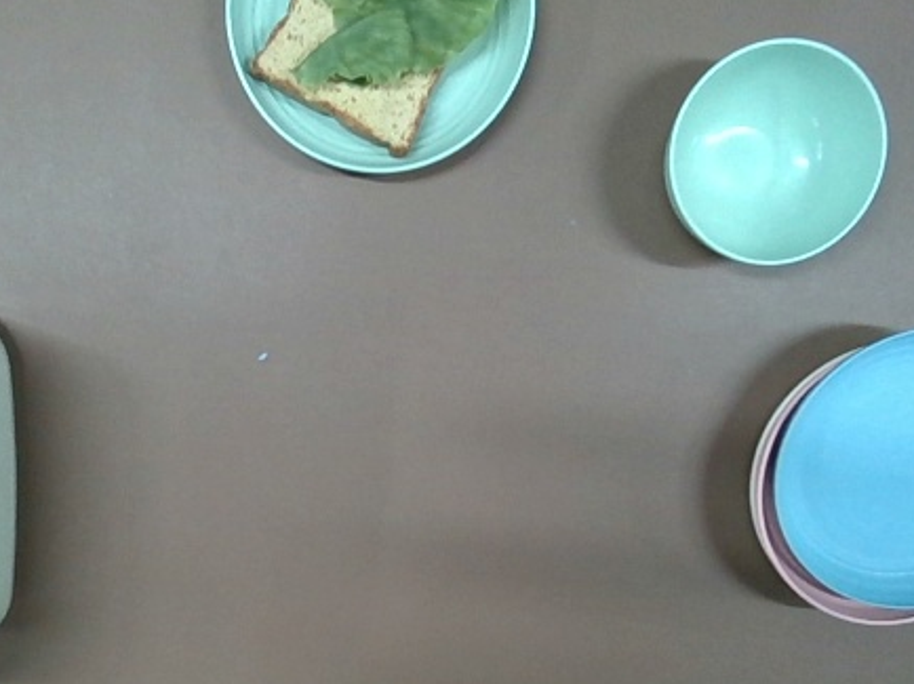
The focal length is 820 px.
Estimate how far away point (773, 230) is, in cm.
54.4
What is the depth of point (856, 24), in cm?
53.8
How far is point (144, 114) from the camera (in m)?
0.557
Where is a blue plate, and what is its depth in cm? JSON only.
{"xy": [902, 455], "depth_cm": 57.4}
